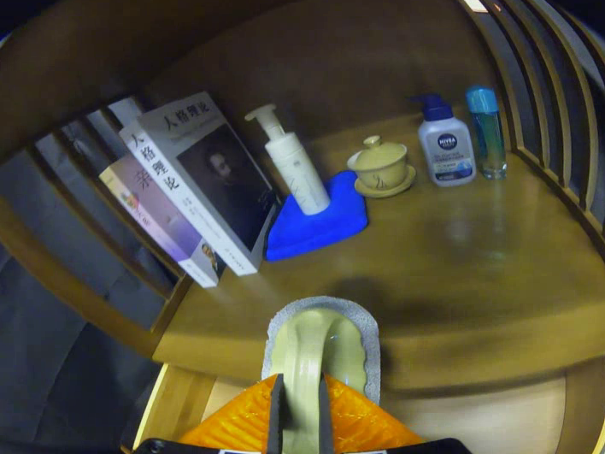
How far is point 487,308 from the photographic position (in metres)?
0.177

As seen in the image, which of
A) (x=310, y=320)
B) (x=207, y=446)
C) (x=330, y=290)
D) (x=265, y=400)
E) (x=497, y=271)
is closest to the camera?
(x=207, y=446)

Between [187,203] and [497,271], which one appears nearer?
[497,271]

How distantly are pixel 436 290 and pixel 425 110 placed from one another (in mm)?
225

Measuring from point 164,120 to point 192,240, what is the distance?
18.1 cm

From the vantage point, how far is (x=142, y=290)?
77.3 cm

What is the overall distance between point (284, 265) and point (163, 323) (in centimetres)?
19.4

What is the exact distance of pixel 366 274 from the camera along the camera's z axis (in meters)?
0.270

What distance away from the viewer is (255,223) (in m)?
0.372

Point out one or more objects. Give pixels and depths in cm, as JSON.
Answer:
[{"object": "open drawer", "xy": [497, 435], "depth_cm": 14.6}, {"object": "white pump bottle", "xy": [294, 166], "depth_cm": 34.4}, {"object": "pale green scrubber", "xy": [320, 344], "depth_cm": 12.6}, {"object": "blue cloth", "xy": [322, 223], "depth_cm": 34.0}, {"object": "slim blue bottle", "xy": [487, 132], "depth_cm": 25.5}, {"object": "saucer", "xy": [388, 192], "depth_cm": 34.7}]

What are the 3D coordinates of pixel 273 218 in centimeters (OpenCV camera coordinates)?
(-4.3, -1.5, 41.3)

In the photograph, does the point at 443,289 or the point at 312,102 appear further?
the point at 312,102

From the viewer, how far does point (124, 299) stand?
0.721 m

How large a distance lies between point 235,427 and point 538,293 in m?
0.236

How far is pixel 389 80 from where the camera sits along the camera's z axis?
32.4cm

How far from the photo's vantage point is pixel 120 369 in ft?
2.054

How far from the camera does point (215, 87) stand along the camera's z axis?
37.5 centimetres

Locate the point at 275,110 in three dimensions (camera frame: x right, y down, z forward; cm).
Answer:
(-4.0, -20.4, 39.2)
